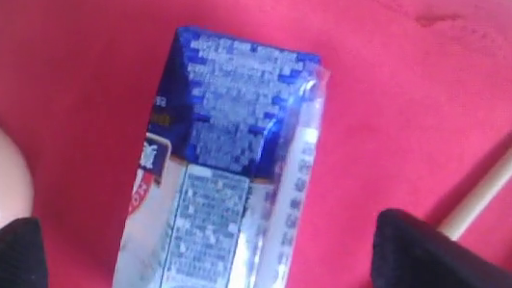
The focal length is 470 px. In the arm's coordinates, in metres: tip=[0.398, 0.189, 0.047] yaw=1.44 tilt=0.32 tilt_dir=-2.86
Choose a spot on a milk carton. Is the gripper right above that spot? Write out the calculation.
Milk carton: pixel (223, 194)
Spot straight below the gripper: (212, 235)
Gap right in the image ≈ 0.003 m
Gap up in the image ≈ 0.011 m
Image right, in the arm's axes = (cos(yaw), sin(yaw)) = (cos(1.44), sin(1.44)) = (0.130, 0.991)
Image up, in the arm's axes = (-sin(yaw), cos(yaw)) = (-0.991, 0.130)
Move = gap right · image right + gap up · image up = 0.003 · (0.130, 0.991) + 0.011 · (-0.991, 0.130) = (-0.011, 0.004) m
Goal = tip + move = (0.398, 0.189) + (-0.011, 0.004) = (0.387, 0.193) m
Distance to move = √((-0.011)² + 0.004²) = 0.012 m
Lined up (within 0.02 m)? 0.012 < 0.02, so yes
